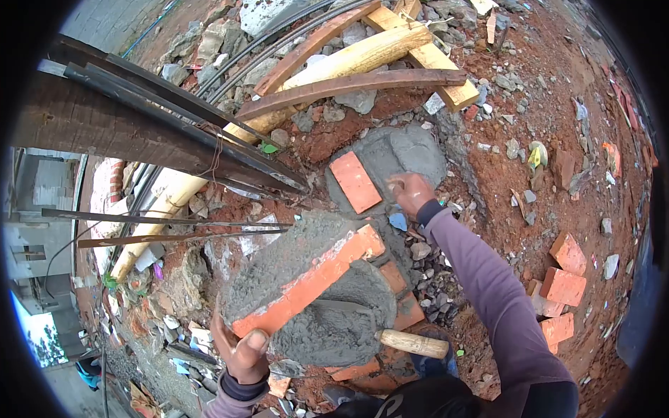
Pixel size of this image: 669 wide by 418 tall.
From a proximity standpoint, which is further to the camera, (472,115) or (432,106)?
(432,106)

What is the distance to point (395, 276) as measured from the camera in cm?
48.5

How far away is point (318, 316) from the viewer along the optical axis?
389 millimetres

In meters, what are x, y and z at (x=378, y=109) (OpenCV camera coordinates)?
(0.114, -0.258, 0.512)

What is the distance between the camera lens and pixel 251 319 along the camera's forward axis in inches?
6.50

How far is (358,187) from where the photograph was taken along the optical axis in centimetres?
57.7

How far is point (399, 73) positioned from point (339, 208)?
0.403 m

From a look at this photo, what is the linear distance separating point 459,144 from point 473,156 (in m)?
0.046

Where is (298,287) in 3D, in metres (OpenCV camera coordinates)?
(-0.033, 0.071, 0.186)

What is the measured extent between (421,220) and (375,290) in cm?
15.4

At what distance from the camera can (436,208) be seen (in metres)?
0.380

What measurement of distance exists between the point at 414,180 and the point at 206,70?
0.753 meters

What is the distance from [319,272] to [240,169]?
6.35 inches

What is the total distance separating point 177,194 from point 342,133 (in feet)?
1.476

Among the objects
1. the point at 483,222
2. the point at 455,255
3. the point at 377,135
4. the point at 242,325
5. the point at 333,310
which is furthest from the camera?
the point at 377,135

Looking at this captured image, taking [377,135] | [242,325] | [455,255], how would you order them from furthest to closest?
1. [377,135]
2. [455,255]
3. [242,325]

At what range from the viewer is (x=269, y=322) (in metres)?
0.174

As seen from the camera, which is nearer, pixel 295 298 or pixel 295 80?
pixel 295 298

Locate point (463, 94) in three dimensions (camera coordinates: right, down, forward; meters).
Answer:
(0.226, -0.204, 0.293)

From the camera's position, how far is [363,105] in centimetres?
47.4

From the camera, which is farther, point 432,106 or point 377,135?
point 377,135

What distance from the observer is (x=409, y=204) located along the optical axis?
0.398 metres

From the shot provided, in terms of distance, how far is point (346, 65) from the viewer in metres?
0.333
